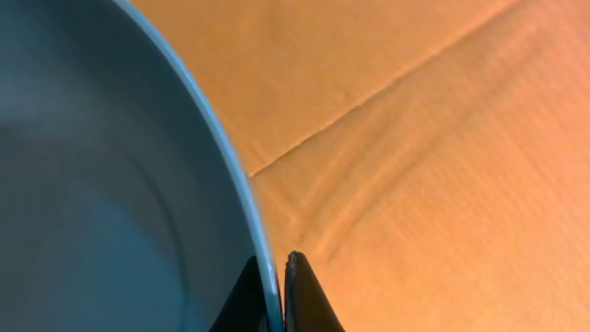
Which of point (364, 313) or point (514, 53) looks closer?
point (514, 53)

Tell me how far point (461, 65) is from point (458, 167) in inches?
2.85

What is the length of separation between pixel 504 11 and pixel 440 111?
69 mm

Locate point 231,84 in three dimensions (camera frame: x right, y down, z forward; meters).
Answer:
(-0.050, -0.063, 0.292)

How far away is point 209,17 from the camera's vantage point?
0.268 metres

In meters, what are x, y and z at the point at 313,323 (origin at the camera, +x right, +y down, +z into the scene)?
(0.003, 0.027, 0.067)

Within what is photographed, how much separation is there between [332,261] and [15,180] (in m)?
0.270

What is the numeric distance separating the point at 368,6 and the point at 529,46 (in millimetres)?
95

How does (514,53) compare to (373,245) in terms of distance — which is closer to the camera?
(514,53)

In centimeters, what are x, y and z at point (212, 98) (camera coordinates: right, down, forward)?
(-6.7, -5.4, 30.3)

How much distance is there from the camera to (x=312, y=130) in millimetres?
292

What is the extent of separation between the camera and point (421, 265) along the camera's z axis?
0.326 metres

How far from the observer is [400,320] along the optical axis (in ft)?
1.191

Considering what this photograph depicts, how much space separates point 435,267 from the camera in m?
0.323

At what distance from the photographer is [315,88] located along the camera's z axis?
0.898 feet

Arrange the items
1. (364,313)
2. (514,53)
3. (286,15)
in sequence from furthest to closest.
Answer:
1. (364,313)
2. (286,15)
3. (514,53)

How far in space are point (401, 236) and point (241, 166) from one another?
144 millimetres

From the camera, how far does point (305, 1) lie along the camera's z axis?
0.243m

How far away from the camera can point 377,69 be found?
0.255m

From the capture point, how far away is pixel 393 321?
1.202ft

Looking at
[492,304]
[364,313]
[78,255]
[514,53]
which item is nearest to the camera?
[78,255]

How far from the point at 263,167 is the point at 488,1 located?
7.75 inches

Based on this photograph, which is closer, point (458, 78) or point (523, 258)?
point (458, 78)
